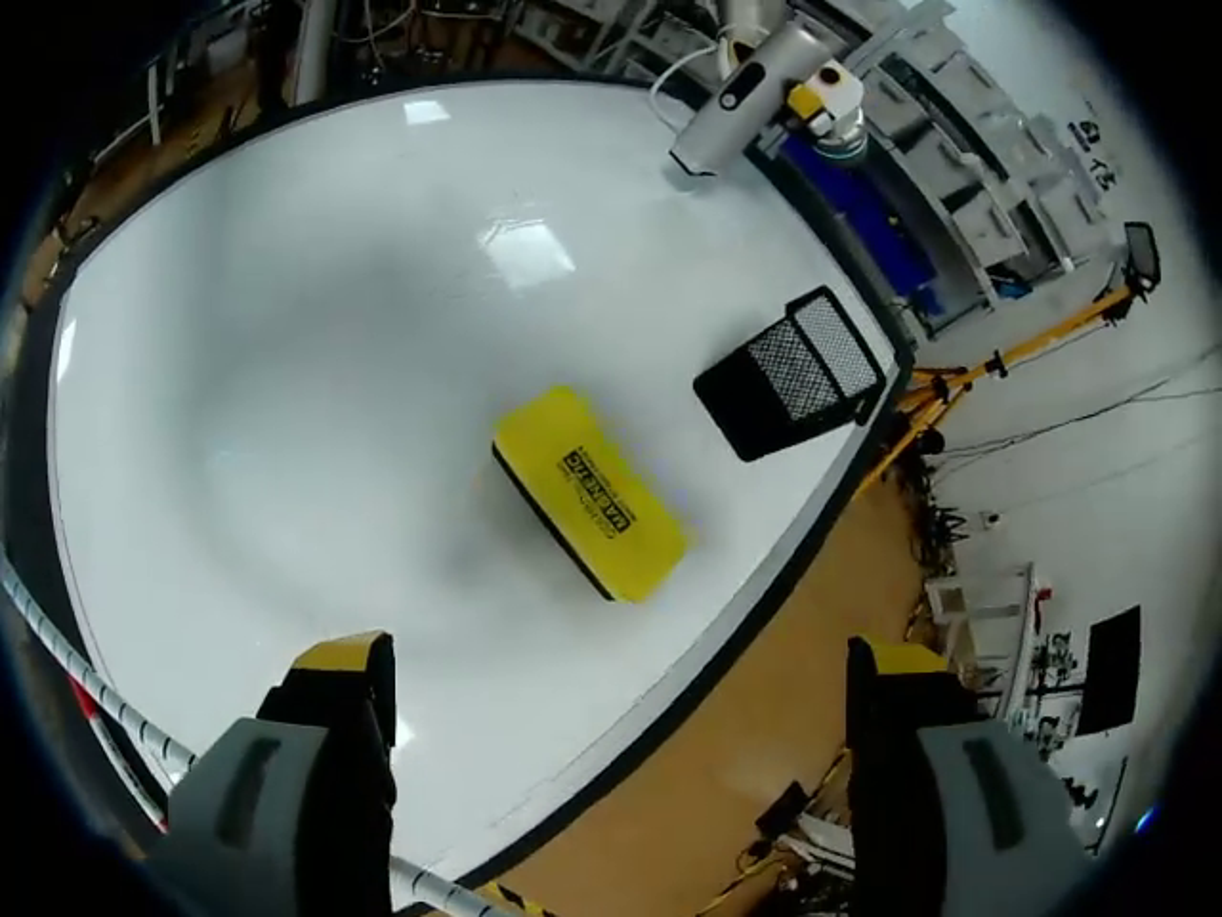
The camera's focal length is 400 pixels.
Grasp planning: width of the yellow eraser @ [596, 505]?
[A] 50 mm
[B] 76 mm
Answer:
A
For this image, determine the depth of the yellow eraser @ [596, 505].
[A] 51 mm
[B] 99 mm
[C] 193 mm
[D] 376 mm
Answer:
C
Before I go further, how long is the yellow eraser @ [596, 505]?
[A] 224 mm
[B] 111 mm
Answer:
B
